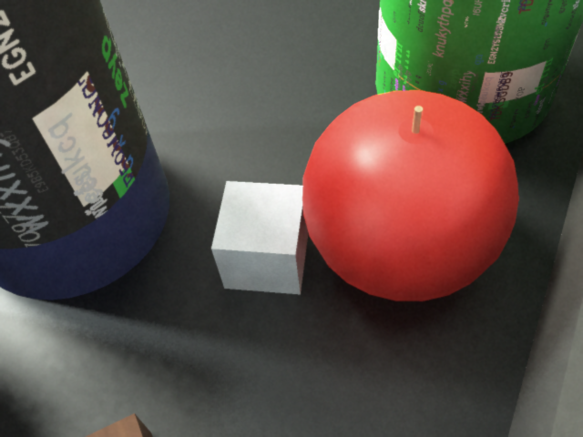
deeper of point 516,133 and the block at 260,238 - Point 516,133
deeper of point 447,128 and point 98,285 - Point 98,285
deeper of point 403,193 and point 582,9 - Point 582,9
